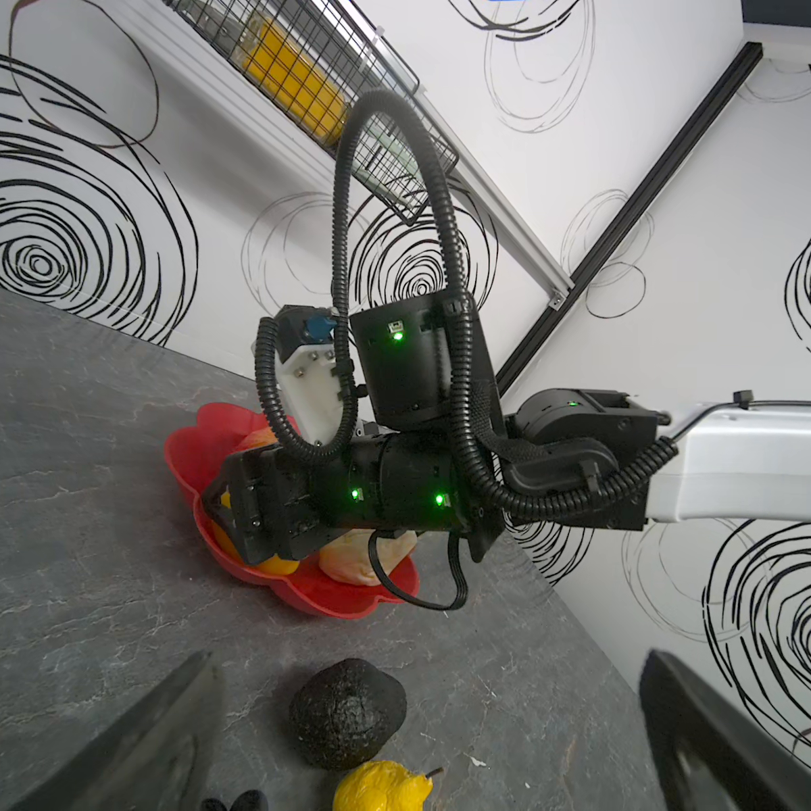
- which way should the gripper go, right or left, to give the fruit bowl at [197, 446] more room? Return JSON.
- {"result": "right"}
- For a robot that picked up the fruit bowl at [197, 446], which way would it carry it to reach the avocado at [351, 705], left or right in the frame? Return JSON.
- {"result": "right"}
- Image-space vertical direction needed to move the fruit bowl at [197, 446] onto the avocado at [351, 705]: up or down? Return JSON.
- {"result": "down"}
